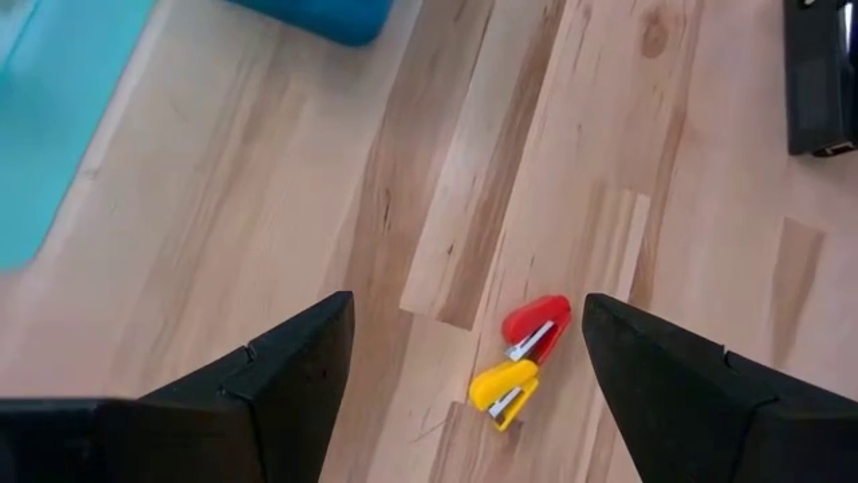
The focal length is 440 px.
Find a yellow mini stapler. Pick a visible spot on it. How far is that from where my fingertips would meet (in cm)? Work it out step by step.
Where the fingertips would meet: at (472, 321), depth ≈ 11.0 cm
Yellow mini stapler: at (502, 388), depth ≈ 23.3 cm
Forward = object depth − fingertip depth = 23.3 − 11.0 = 12.3 cm
Right of the fingertips ≈ 2.8 cm
Down from the fingertips ≈ 5.8 cm
Distance = √(forward² + right² + down²) = √(12.3² + 2.8² + 5.8²) = 13.9 cm
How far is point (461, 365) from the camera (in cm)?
24.8
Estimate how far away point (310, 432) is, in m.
0.08
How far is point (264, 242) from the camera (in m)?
0.24
